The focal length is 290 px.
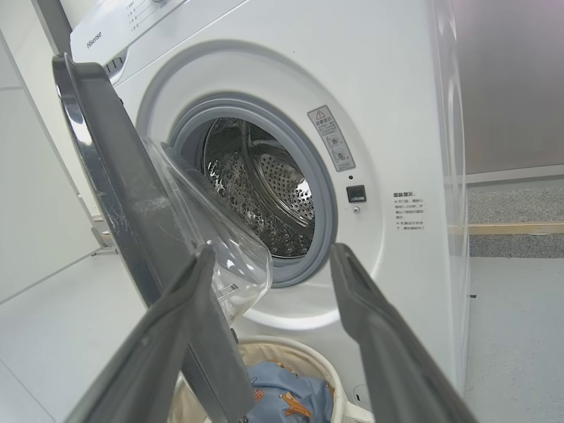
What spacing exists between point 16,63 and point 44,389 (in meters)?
1.932

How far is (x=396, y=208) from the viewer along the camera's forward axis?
0.344 meters

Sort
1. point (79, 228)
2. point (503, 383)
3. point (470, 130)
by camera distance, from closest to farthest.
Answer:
point (503, 383)
point (470, 130)
point (79, 228)

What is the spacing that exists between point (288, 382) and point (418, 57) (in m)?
0.450

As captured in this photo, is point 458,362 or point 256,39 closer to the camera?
point 256,39

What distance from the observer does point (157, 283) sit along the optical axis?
0.171m

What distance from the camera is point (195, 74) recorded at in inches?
16.89

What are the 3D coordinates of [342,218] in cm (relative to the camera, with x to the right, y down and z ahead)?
(8.3, 1.0, 40.9)

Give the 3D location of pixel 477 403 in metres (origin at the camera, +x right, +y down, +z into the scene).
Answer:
(0.371, 0.364, 0.547)

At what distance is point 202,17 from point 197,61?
5.7 cm

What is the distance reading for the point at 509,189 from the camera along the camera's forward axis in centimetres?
102.3

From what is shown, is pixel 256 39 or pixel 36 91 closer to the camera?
pixel 256 39

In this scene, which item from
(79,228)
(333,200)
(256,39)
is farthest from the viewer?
(79,228)

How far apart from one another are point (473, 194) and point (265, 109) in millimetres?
946

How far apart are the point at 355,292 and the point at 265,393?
1.383 feet

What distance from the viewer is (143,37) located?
1.503ft

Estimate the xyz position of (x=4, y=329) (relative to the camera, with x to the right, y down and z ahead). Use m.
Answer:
(-1.464, 0.624, 1.428)

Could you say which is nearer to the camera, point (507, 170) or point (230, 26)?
point (230, 26)

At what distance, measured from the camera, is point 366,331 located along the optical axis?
0.252 feet

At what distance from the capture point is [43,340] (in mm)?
1241

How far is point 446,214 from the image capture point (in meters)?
0.325

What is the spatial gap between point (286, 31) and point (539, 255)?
998 mm

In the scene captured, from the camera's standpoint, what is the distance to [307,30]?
31.2cm
